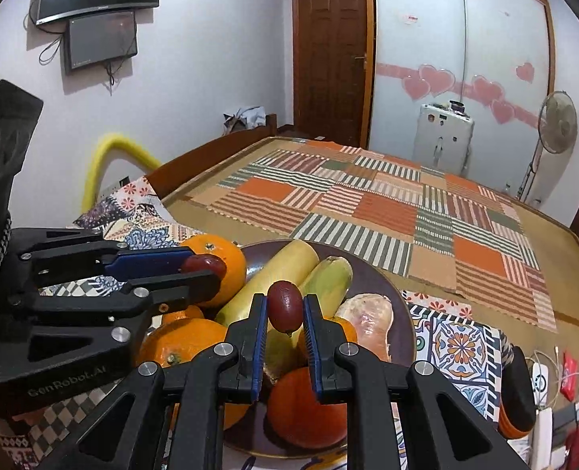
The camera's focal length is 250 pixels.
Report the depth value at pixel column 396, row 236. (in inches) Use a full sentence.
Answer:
The distance between the lens and pixel column 396, row 236 is 23.6 in.
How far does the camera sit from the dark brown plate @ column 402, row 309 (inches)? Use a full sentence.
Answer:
The dark brown plate @ column 402, row 309 has a depth from the camera of 7.1 in.
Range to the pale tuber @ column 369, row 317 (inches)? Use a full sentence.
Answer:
The picture puts the pale tuber @ column 369, row 317 at a depth of 6.7 in.
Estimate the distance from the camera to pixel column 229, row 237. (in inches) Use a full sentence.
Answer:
Pixel column 229, row 237 sits 23.6 in from the camera.
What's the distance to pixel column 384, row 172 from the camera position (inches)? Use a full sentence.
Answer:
The estimated depth of pixel column 384, row 172 from the camera is 36.5 in.
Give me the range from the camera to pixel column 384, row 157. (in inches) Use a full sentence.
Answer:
Pixel column 384, row 157 has a depth from the camera of 42.1 in.
